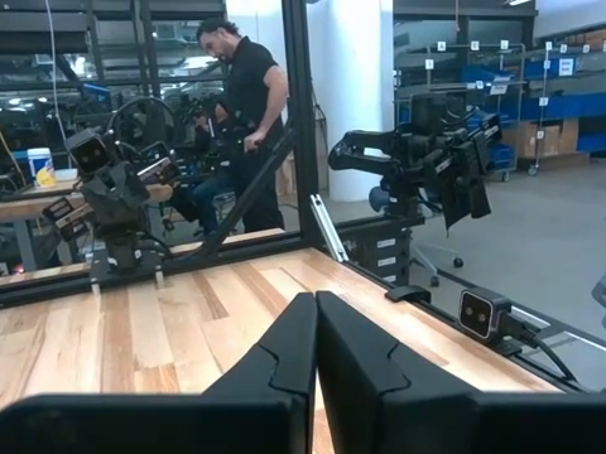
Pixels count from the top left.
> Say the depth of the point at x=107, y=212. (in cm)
54.1
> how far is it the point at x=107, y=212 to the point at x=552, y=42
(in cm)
563.6
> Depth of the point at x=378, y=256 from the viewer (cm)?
89.0
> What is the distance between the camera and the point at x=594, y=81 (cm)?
472.7
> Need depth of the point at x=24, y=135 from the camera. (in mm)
3417
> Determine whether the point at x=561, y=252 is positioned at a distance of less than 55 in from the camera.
no
